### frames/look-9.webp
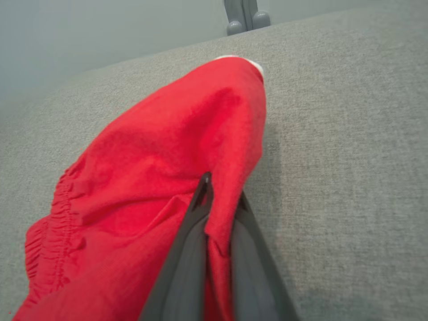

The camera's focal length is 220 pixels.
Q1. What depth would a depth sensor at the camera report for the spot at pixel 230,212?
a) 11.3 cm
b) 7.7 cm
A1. b

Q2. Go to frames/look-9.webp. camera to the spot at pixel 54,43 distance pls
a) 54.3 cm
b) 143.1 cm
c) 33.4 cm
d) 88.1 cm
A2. a

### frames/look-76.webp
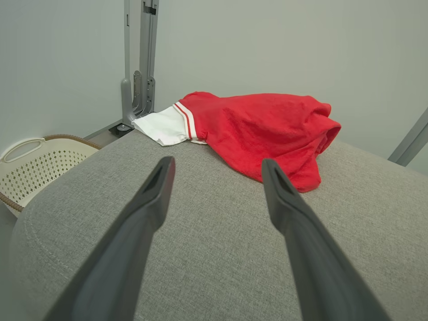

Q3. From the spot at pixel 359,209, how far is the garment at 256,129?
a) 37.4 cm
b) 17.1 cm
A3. b

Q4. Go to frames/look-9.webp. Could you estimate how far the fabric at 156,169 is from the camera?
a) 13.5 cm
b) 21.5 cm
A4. a

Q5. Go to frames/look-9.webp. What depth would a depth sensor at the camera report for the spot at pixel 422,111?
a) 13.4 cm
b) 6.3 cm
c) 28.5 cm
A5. a

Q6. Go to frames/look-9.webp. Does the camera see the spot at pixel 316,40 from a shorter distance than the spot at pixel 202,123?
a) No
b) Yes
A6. a

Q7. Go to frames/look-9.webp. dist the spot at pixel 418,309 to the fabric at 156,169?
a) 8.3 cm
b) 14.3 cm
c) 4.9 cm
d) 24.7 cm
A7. b

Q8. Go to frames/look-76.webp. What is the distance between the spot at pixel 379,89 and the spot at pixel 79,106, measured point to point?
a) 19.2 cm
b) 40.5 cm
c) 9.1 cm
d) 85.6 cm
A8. d

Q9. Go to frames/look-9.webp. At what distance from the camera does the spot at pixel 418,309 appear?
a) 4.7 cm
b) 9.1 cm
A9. b

